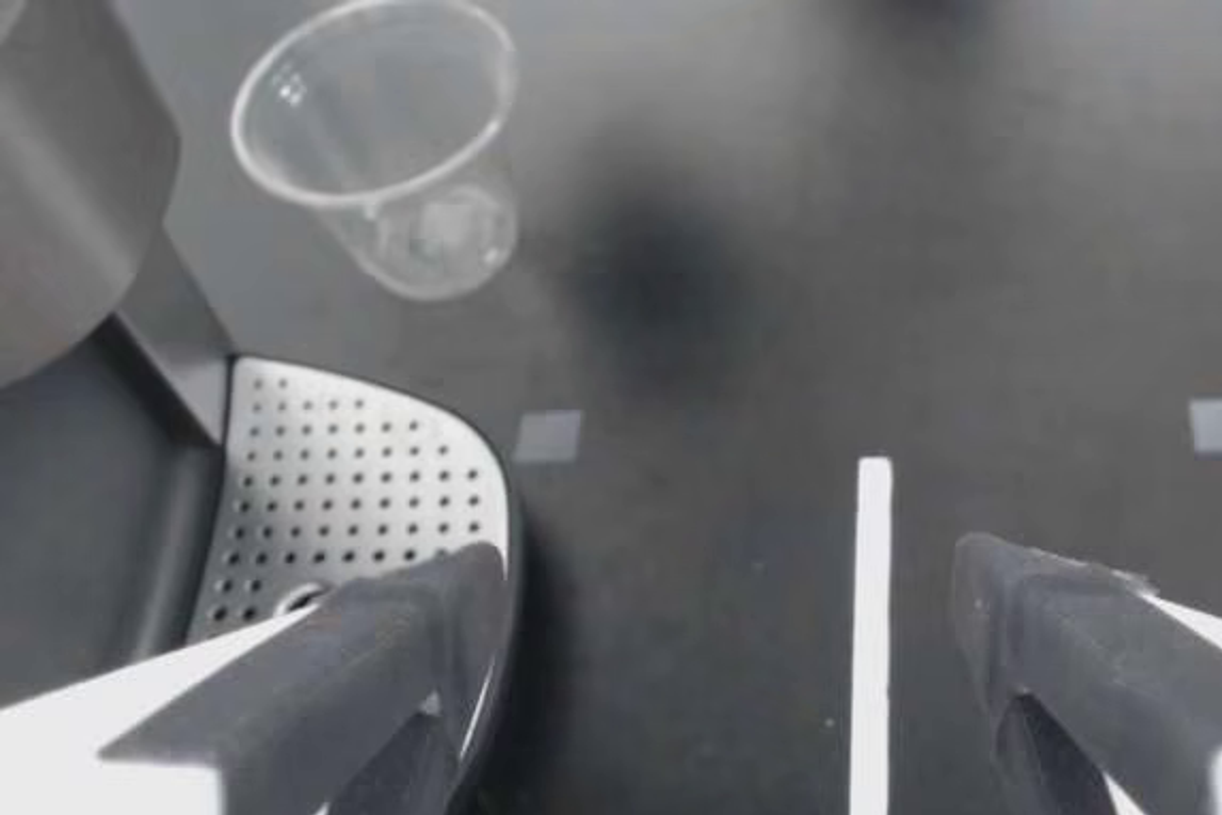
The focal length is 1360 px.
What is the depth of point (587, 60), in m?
0.538
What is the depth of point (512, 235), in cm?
48.7
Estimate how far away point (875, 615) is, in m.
0.404
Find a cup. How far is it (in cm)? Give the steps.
Position in the image: (372, 116)
Endpoints: (235, 150), (495, 150)
Apparent size = 495 - 235 = 260 px
Actual size: about 8.4 cm
Distance = focal length * actual size / apparent size = 1360 * 8.4 / 260 = 43.9 cm
